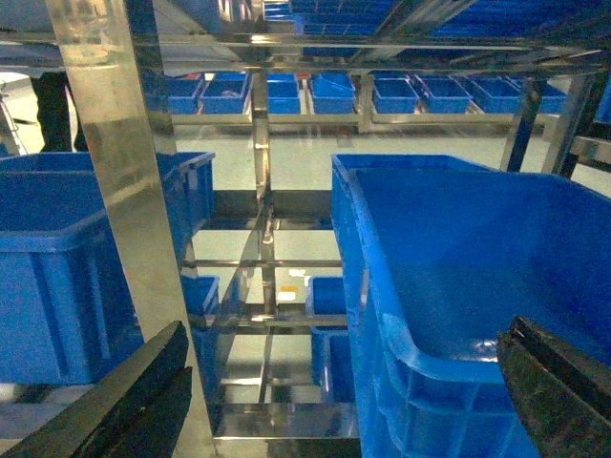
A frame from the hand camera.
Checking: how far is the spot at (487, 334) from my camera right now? 19.6 inches
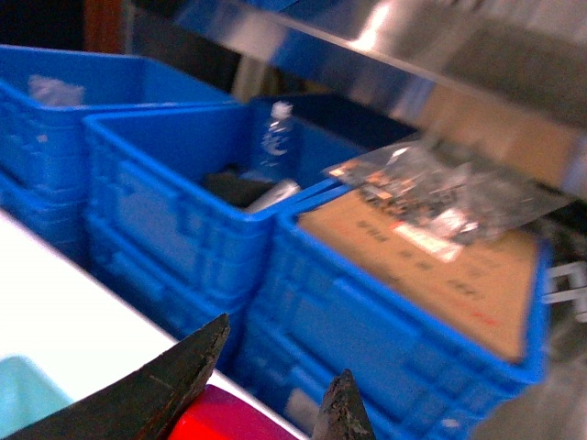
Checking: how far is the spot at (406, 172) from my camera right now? 23.9 inches
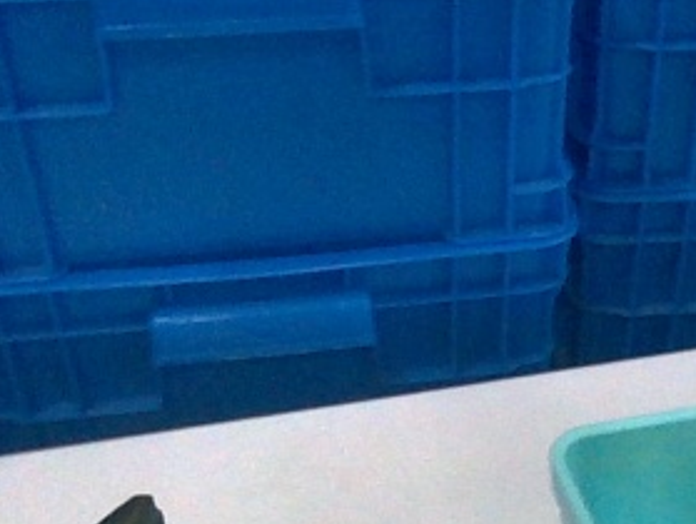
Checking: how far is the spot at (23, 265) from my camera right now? 19.2 inches
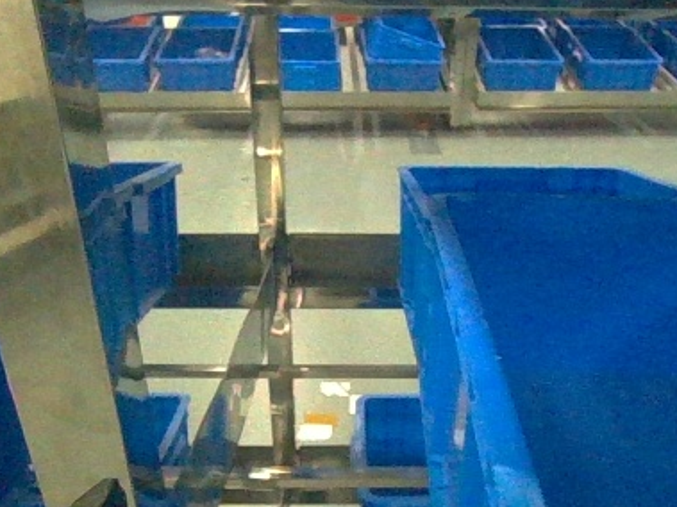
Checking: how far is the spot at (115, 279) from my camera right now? 10.4 inches
